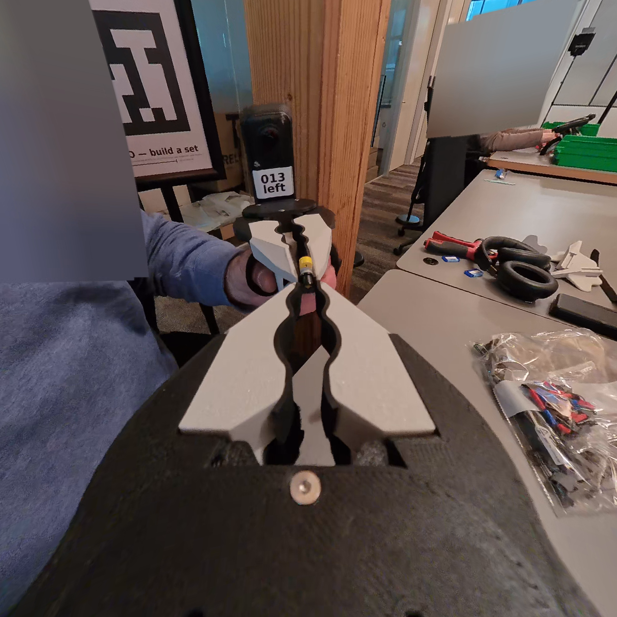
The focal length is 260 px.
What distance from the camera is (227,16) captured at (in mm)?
2147

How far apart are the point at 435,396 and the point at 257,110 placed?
0.825 feet

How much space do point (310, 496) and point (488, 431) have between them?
46 millimetres

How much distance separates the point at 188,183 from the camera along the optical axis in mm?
557

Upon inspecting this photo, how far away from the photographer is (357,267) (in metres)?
2.00

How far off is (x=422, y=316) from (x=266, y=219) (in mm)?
346

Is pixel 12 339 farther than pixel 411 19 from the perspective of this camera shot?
No

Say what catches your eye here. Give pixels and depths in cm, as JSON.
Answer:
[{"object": "grey table", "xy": [417, 337], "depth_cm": 42.5}, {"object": "phone", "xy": [584, 314], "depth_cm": 44.2}, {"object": "wooden post", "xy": [317, 133], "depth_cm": 43.5}]

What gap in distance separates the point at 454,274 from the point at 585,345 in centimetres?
24.6

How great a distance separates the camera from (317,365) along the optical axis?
380 mm

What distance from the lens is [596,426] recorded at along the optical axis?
291 millimetres

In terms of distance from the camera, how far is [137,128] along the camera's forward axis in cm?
46.9

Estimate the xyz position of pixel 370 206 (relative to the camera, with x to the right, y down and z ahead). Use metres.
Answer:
(0.724, -1.192, 3.015)

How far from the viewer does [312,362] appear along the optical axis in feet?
1.27

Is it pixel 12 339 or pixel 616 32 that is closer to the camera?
pixel 12 339

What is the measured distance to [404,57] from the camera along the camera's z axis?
337.5 centimetres

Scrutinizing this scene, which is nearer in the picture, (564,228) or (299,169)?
(299,169)

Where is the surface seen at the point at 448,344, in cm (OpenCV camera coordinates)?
(22.5, 5.7, 41.5)
